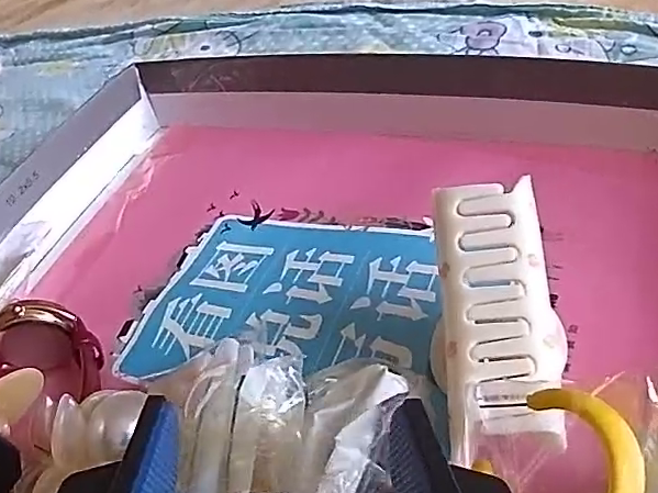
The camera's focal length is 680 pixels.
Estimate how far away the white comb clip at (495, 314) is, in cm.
16.2
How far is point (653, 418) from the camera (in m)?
0.106
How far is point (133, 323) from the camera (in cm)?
23.7
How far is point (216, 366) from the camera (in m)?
0.163
